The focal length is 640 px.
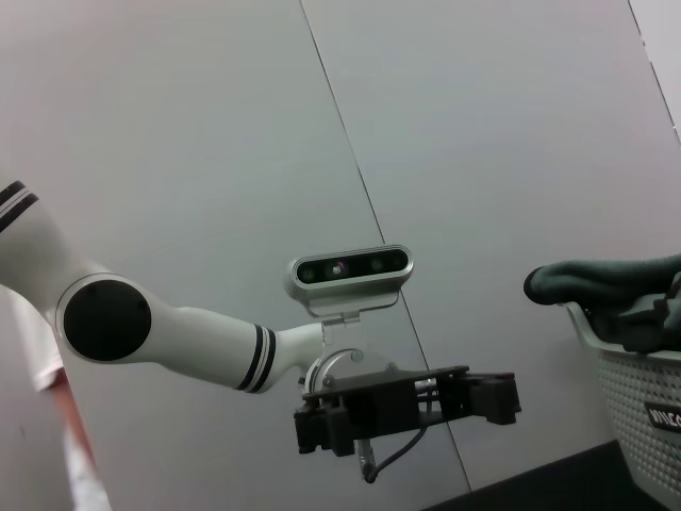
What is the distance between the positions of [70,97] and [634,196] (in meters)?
0.688

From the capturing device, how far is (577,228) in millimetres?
794

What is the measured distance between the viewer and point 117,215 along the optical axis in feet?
2.470

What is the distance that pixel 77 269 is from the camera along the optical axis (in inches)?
18.73

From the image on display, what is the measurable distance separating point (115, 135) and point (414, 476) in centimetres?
53.2

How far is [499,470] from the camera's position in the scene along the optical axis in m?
0.769

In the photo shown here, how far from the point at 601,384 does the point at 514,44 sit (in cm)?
43.7

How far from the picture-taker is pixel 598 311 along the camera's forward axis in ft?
1.995

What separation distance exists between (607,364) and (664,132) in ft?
1.243

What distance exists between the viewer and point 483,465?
0.768 meters

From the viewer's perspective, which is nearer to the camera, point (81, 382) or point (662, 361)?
point (662, 361)

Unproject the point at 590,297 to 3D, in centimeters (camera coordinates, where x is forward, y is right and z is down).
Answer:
(61.1, 22.8, 3.8)

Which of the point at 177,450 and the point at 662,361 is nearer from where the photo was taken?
the point at 662,361

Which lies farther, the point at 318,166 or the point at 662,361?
the point at 318,166

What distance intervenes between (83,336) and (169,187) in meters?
0.328

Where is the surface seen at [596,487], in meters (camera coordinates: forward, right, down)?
(0.673, 0.257, 0.238)

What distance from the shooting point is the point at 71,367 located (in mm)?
740

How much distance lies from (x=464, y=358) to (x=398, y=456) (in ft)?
0.455

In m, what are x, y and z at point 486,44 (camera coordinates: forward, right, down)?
(0.809, 0.174, -0.266)

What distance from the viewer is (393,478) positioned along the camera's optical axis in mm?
758

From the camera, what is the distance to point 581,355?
78.3 centimetres
